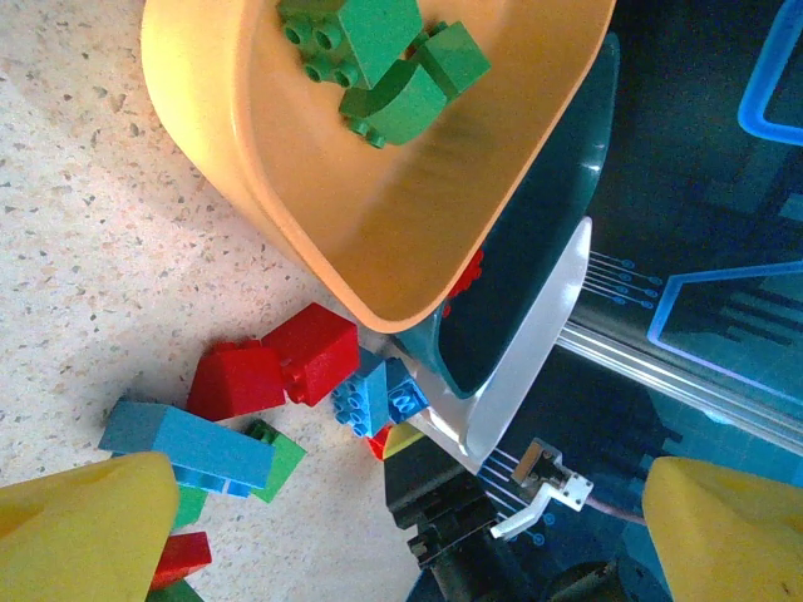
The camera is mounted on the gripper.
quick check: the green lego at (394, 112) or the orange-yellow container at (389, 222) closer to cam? the green lego
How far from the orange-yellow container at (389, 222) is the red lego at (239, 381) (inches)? about 4.3 inches
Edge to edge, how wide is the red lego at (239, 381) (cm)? about 4.0 centimeters
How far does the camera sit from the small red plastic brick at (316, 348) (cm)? about 24.3 centimeters
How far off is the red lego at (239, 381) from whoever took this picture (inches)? about 8.4 inches
